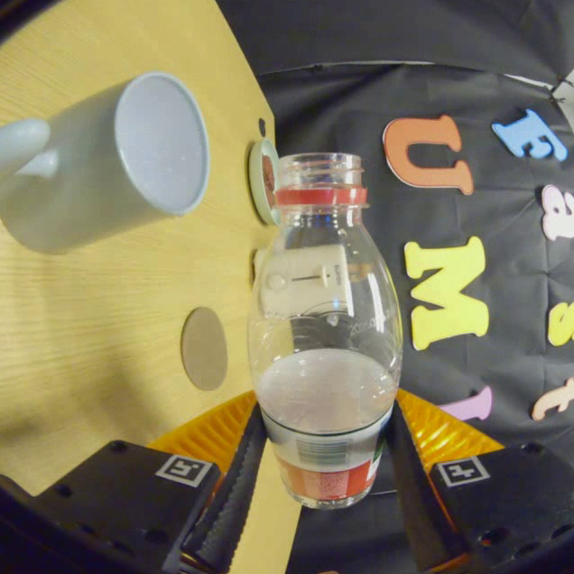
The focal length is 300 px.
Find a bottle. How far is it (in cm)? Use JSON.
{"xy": [322, 316], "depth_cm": 9.1}
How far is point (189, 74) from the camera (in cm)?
30.3
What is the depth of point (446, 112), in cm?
85.5
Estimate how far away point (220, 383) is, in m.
0.292
